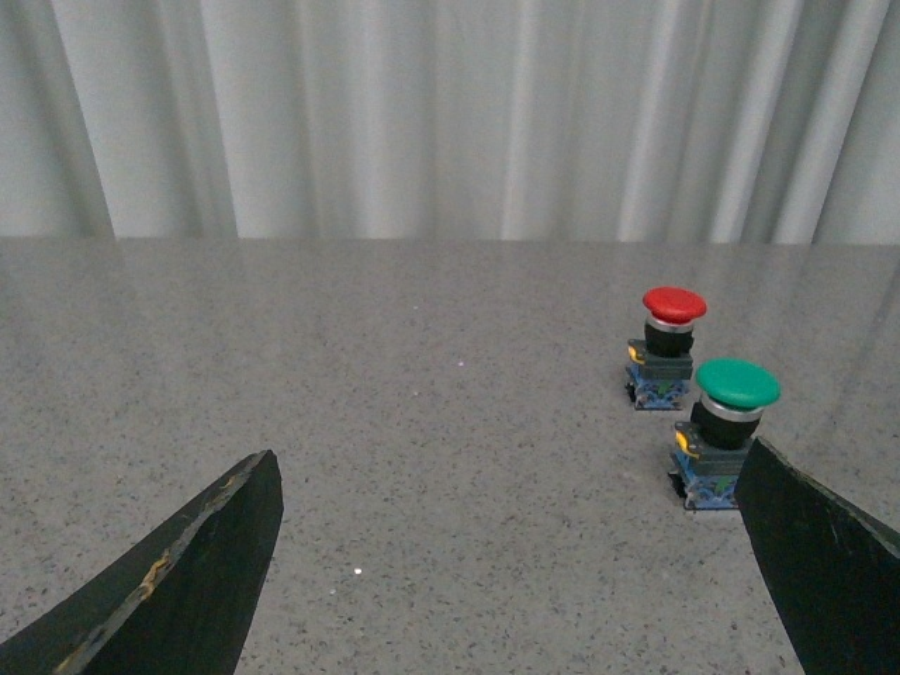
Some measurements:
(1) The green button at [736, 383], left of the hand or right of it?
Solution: right
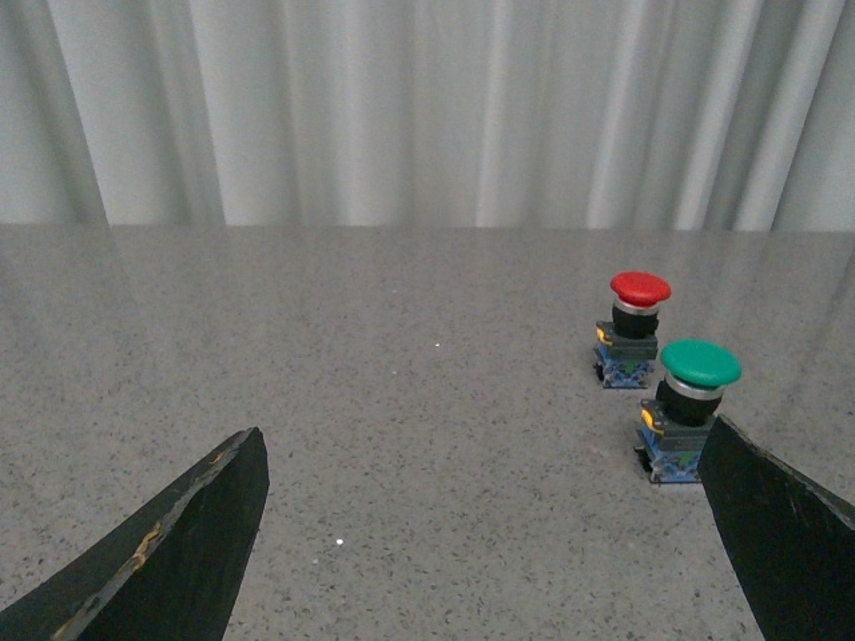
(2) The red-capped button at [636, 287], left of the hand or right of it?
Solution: right
